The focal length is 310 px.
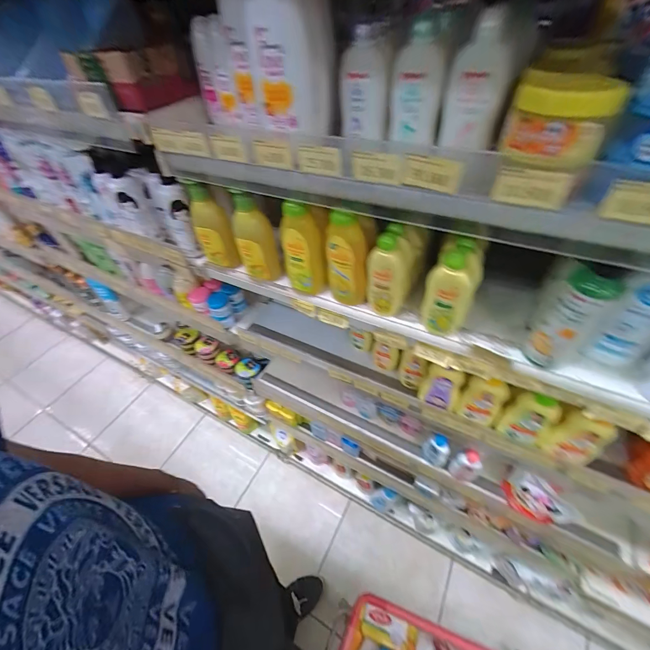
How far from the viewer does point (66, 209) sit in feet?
2.512

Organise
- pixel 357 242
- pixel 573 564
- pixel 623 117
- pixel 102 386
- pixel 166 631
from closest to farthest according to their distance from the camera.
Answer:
pixel 623 117 → pixel 166 631 → pixel 357 242 → pixel 573 564 → pixel 102 386

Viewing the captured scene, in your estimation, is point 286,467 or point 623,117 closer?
point 623,117

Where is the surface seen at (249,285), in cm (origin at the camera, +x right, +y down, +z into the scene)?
(-14.1, -7.3, 57.4)

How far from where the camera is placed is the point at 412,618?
46.1cm

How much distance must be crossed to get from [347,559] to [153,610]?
112.0 cm

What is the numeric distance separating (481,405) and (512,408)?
50 millimetres

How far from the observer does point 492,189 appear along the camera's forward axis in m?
0.280

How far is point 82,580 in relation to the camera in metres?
0.225

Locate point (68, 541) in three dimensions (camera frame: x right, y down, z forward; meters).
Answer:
(-0.184, 0.155, 0.222)

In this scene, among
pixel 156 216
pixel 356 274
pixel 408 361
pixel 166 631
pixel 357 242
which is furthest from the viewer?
pixel 156 216

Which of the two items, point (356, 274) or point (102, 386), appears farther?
point (102, 386)

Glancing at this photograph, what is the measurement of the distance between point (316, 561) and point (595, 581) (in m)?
0.854

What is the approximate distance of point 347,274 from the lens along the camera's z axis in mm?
457

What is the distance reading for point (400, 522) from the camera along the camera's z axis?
1.090 meters

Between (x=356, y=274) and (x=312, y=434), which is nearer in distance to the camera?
(x=356, y=274)

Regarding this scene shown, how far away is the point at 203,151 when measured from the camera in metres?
0.417

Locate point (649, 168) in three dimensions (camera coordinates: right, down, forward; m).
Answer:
(0.237, -0.114, 0.226)

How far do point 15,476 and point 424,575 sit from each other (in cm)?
131.1

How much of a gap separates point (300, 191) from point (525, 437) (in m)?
0.512

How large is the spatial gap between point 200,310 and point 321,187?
1.717 feet

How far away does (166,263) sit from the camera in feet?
2.130

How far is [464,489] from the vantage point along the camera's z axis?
0.695 m
